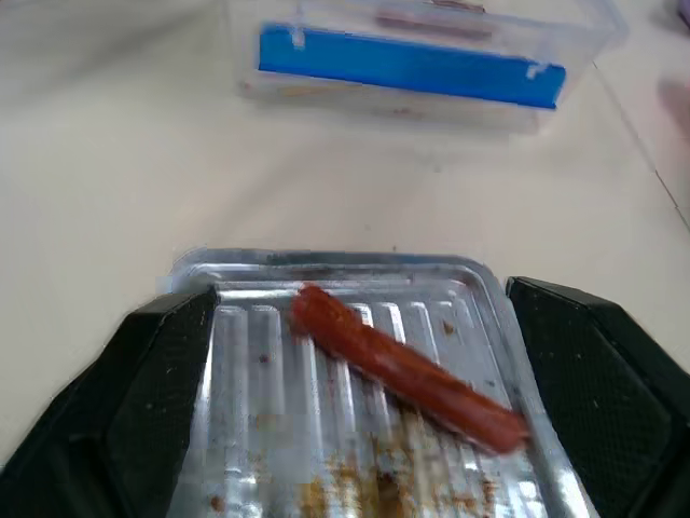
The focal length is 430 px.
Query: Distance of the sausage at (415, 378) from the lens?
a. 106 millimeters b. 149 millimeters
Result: b
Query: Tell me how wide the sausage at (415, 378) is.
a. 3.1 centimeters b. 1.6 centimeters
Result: b
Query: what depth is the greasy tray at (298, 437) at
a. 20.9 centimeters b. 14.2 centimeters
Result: b
